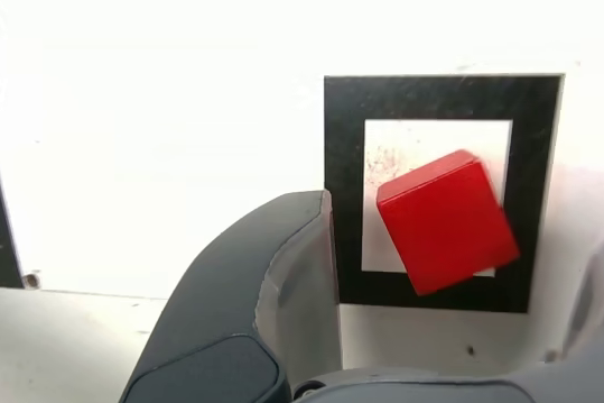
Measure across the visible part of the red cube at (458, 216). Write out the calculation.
Physical size ≈ 4.0 cm
Endpoints: (394, 244), (496, 201)
Size in pixels = sqrt((496 - 394)^2 + (244 - 201)^2) = 111 px
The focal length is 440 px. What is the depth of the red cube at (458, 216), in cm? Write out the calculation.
Depth = focal length * physical size / size in pixels = 440 * 4.0 / 111 = 15.9 cm
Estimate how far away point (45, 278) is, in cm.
23.7
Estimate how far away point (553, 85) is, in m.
0.18
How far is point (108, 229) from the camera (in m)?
0.22
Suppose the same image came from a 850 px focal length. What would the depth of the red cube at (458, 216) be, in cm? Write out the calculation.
Depth = focal length * physical size / size in pixels = 850 * 4.0 / 111 = 30.6 cm
